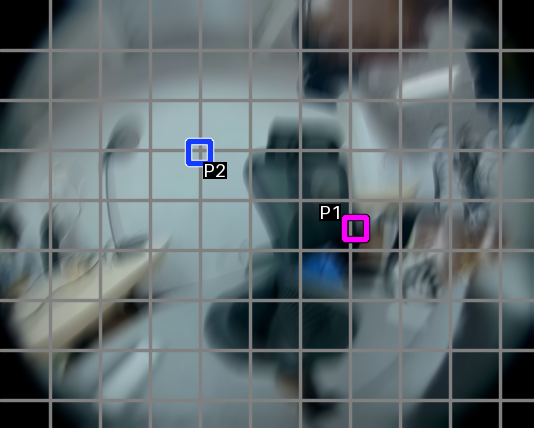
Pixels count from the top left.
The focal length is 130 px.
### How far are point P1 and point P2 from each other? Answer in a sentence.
The segment joining point P1 and point P2 has a length of 1.132 m.

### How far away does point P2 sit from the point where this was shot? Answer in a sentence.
The distance from the camera to point P2 comes out to 0.852 m.

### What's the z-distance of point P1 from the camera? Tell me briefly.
Point P1 appears at a camera distance of 0.497 m.

